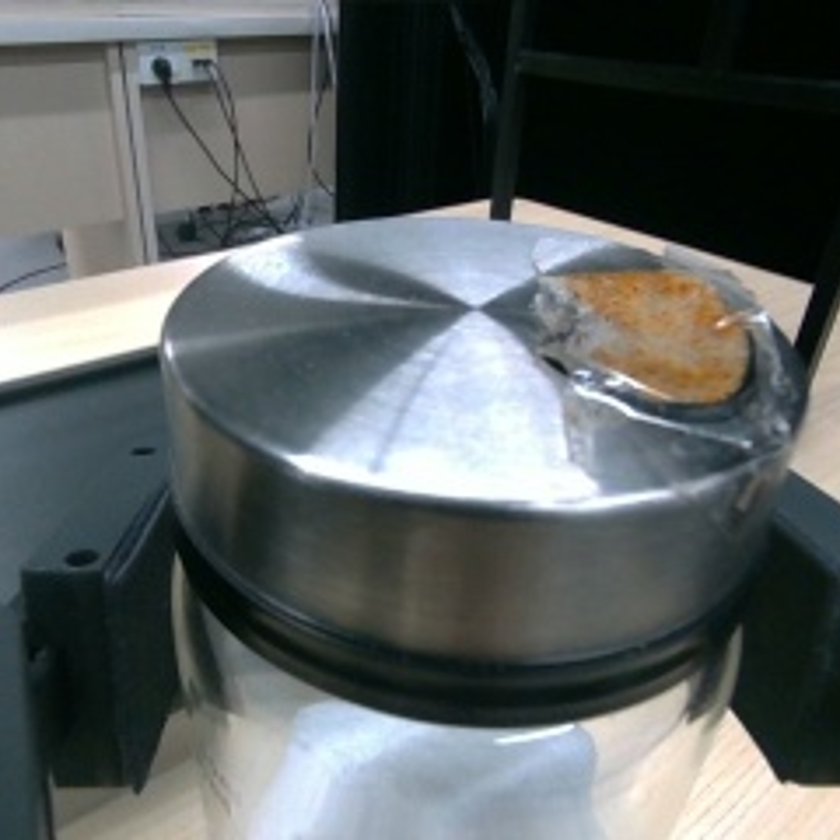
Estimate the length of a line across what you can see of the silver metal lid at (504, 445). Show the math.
Physical size: about 5.2 cm
Edges: (166, 397), (776, 484)
Apparent size = sqrt((776 - 166)^2 + (484 - 397)^2) = 616 px
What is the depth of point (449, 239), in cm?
9.2
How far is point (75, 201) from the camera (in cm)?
163.2
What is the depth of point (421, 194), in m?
1.352
